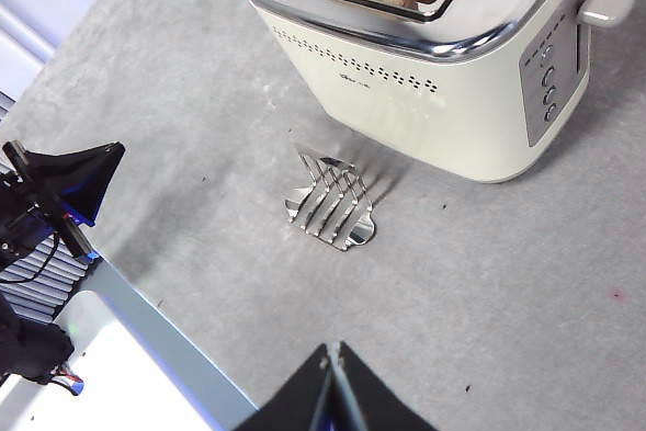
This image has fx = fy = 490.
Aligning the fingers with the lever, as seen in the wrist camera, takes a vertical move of four inches up.
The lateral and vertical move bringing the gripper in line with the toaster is three inches to the right and two inches up.
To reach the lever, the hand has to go right.
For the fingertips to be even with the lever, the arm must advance nine inches.
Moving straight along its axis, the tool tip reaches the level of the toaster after nine inches.
